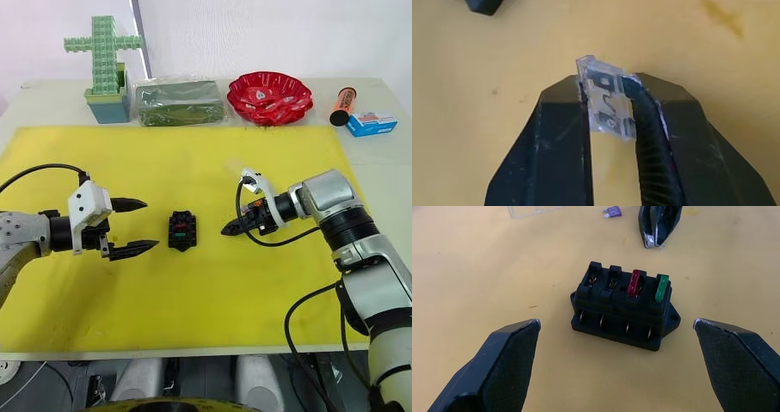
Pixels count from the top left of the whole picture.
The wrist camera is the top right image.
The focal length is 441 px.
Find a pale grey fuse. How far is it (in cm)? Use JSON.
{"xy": [609, 103], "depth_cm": 10.0}
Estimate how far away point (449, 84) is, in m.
0.156
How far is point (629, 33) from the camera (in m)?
0.107
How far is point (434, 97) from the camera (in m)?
0.162
